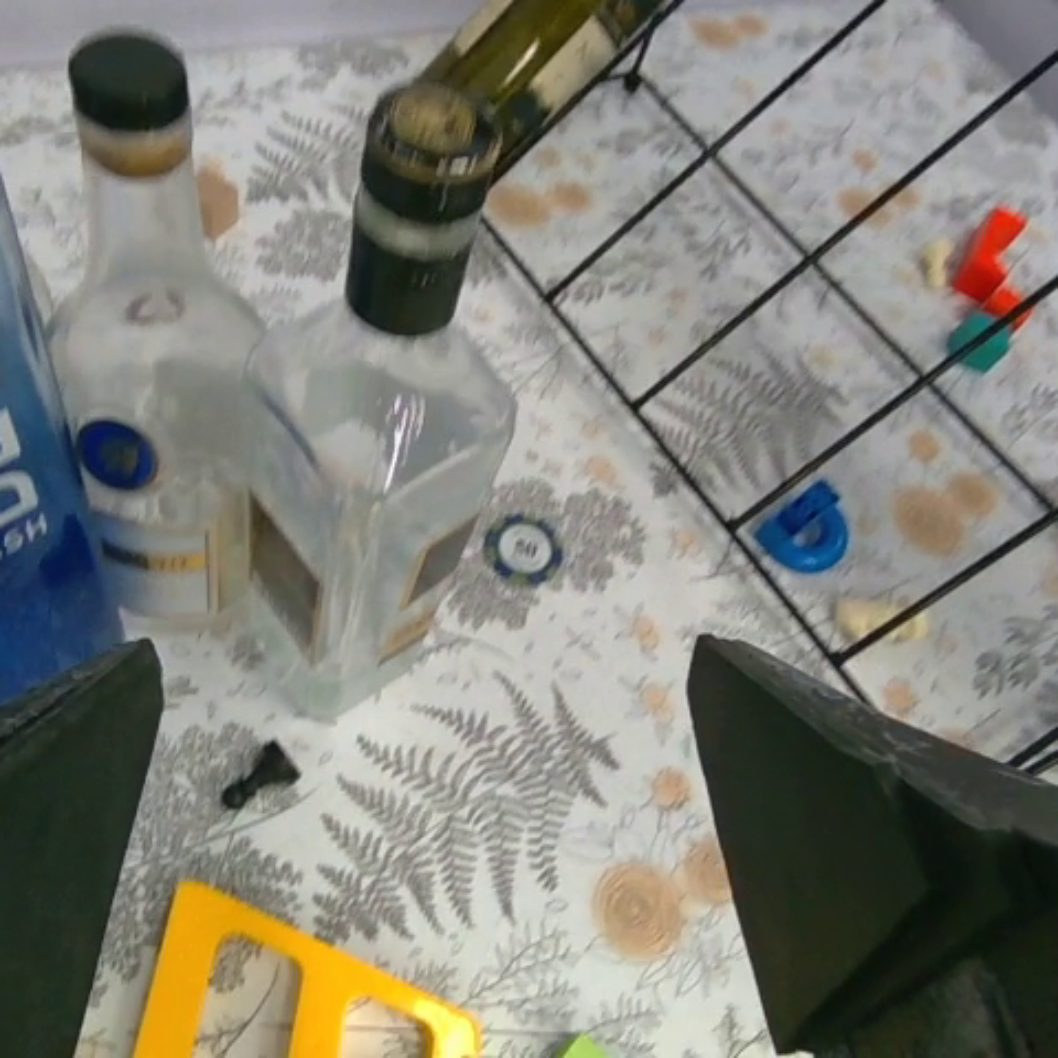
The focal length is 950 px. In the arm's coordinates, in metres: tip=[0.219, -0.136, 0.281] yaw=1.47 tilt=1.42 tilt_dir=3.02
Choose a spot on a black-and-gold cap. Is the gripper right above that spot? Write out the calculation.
Black-and-gold cap: at (430, 148)
Where the gripper would land: (313, 933)
Error right in the image: about -0.002 m
Error up in the image: about 0.110 m
Image right, in the arm's axes = (cos(yaw), sin(yaw)) = (cos(1.47), sin(1.47)) = (0.101, 0.995)
Image up, in the arm's axes = (-sin(yaw), cos(yaw)) = (-0.995, 0.101)
Move = error right * image right + error up * image up = -0.002 * (0.101, 0.995) + 0.110 * (-0.995, 0.101) = (-0.110, 0.009) m
New position = tip + move = (0.219, -0.136) + (-0.110, 0.009) = (0.109, -0.127) m
Length of the move = sqrt((-0.110)^2 + 0.009^2) = 0.110 m
Lined up (within 0.02 m)? 0.110 >= 0.02, so no
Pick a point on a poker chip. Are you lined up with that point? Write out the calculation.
Poker chip: at (521, 538)
Where the gripper would land: (313, 933)
Error right in the image: about 0.090 m
Error up in the image: about 0.190 m
Image right, in the arm's axes = (cos(yaw), sin(yaw)) = (cos(1.47), sin(1.47)) = (0.101, 0.995)
Image up, in the arm's axes = (-sin(yaw), cos(yaw)) = (-0.995, 0.101)
Move = error right * image right + error up * image up = 0.090 * (0.101, 0.995) + 0.190 * (-0.995, 0.101) = (-0.180, 0.109) m
New position = tip + move = (0.219, -0.136) + (-0.180, 0.109) = (0.039, -0.027) m
Length of the move = sqrt((-0.180)^2 + 0.109^2) = 0.210 m
Lined up (within 0.02 m)? 0.210 >= 0.02, so no
